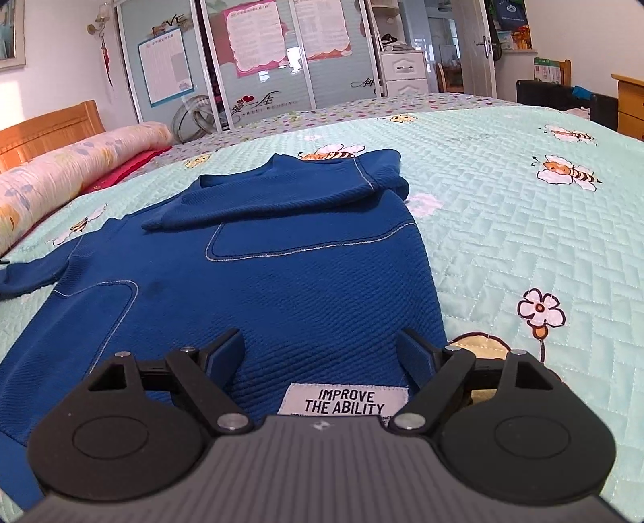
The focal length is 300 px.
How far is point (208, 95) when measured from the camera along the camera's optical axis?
78.91 inches

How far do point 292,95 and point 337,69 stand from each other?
423mm

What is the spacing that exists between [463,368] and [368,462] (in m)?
0.045

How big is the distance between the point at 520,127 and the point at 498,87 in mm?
2429

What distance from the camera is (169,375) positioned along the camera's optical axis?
8.0cm

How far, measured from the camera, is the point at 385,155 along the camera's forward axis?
361 mm

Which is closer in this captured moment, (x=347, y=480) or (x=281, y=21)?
(x=347, y=480)

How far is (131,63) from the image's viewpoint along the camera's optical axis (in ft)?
5.645

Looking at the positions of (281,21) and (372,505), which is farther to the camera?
(281,21)

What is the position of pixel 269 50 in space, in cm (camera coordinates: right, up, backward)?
(-42.8, 164.5, -186.9)

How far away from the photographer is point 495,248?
0.186m

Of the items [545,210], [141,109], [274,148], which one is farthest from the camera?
[141,109]

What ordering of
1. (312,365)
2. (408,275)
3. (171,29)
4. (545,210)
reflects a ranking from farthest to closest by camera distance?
(171,29), (545,210), (408,275), (312,365)

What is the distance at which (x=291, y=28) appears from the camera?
5.867ft

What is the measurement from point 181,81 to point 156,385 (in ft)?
8.564

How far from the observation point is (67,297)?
24.5cm

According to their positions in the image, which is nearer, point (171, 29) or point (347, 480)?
point (347, 480)

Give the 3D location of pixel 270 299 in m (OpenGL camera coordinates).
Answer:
(-0.033, -0.021, -0.179)

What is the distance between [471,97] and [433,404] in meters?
1.359

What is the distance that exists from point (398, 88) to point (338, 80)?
484 mm

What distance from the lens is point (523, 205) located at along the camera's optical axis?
227 mm

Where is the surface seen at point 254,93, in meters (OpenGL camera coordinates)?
(-0.551, 1.334, -2.046)

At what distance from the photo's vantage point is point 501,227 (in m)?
0.206
